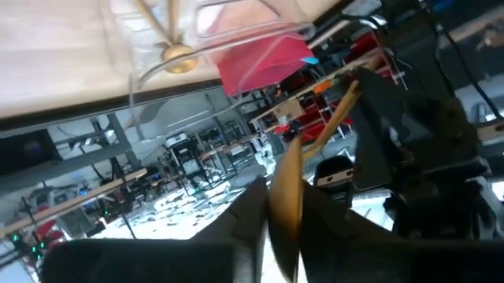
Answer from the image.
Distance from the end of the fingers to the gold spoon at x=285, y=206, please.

31 mm

